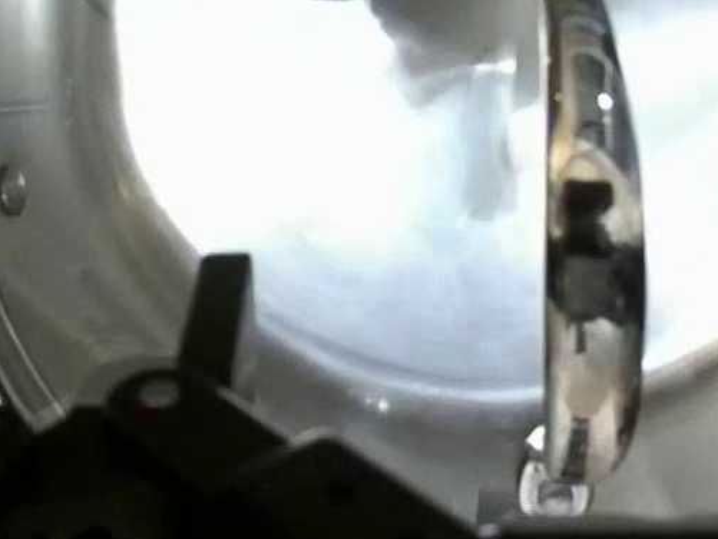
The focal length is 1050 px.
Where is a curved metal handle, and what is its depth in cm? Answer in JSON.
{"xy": [592, 162], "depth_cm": 14.2}
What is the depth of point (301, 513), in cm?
8.9
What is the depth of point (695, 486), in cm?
30.3
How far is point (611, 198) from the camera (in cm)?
14.3
